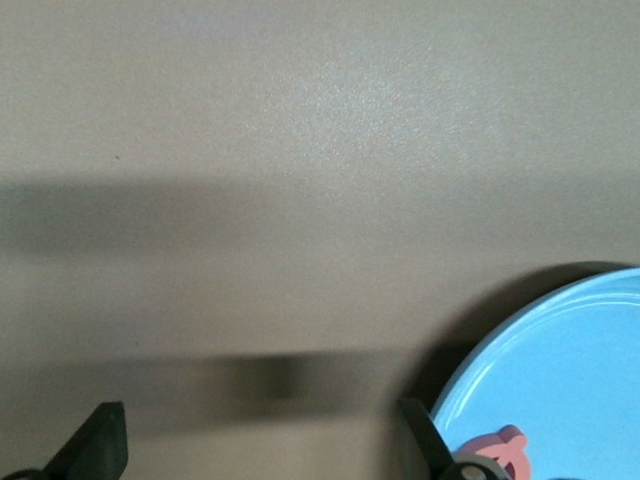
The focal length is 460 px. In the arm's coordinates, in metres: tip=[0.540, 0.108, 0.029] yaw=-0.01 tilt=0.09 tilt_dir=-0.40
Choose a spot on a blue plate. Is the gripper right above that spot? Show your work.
Blue plate: at (575, 357)
Where the gripper would land: (259, 367)
Offset right in the picture ~ 0.143 m
Offset up in the picture ~ -0.001 m
Picture right, in the arm's axes = (cos(yaw), sin(yaw)) = (cos(-0.01), sin(-0.01)) = (1.000, -0.010)
Picture up, in the arm's axes = (-sin(yaw), cos(yaw)) = (0.010, 1.000)
Move = offset right * picture right + offset up * picture up = 0.143 * (1.000, -0.010) + (-0.001) * (0.010, 1.000) = (0.143, -0.002) m
Target = tip + move = (0.540, 0.108) + (0.143, -0.002) = (0.683, 0.106) m
Length of the move = sqrt(0.143**2 + (-0.002)**2) = 0.143 m
Lined up (within 0.02 m)? 0.143 >= 0.02, so no
